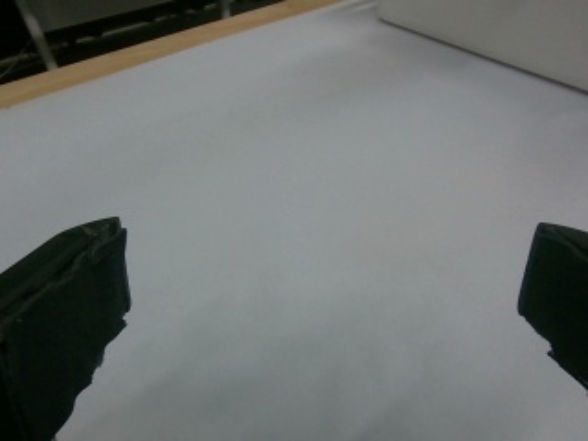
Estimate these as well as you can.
Prompt: How long would a straight line from the spot at pixel column 491, row 153 to the bin at pixel column 541, row 43 be? No need to be exact.
Response: The spot at pixel column 491, row 153 and the bin at pixel column 541, row 43 are 0.13m apart.

Prompt: closer one? the bin at pixel column 541, row 43 / the spot at pixel column 491, row 153
Response: In the comparison between the bin at pixel column 541, row 43 and the spot at pixel column 491, row 153, the closer to the camera is the spot at pixel column 491, row 153.

Prompt: Judge whether the spot at pixel column 221, row 90 lies more than 0.19m away from the camera.
Response: yes

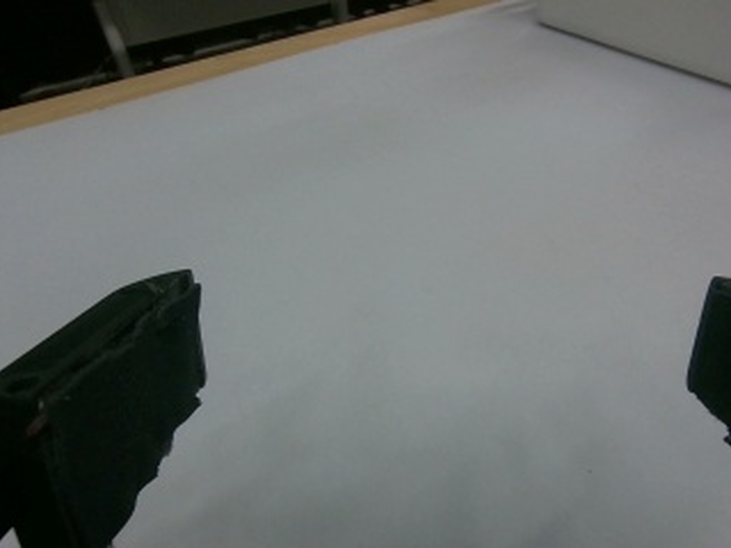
Prompt: How long would a straight line from the spot at pixel column 352, row 277 to the white bin at pixel column 716, row 51 be? No need to be exact.
Response: The spot at pixel column 352, row 277 and the white bin at pixel column 716, row 51 are 0.33m apart.

Prompt: closer one? the white bin at pixel column 716, row 51 / the spot at pixel column 113, row 208
Response: In the comparison between the white bin at pixel column 716, row 51 and the spot at pixel column 113, row 208, the closer to the camera is the spot at pixel column 113, row 208.

Prompt: Judge whether the spot at pixel column 723, row 480 lies more than 0.37m away from the camera.
Response: no

